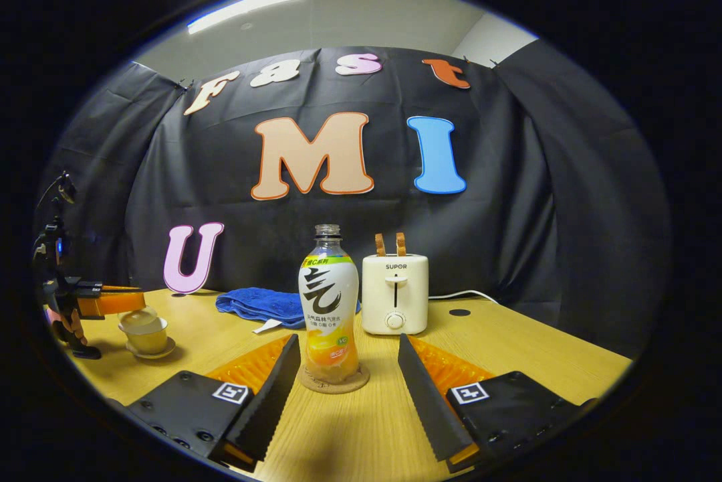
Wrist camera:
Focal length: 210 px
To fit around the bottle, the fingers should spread 0.055 meters.
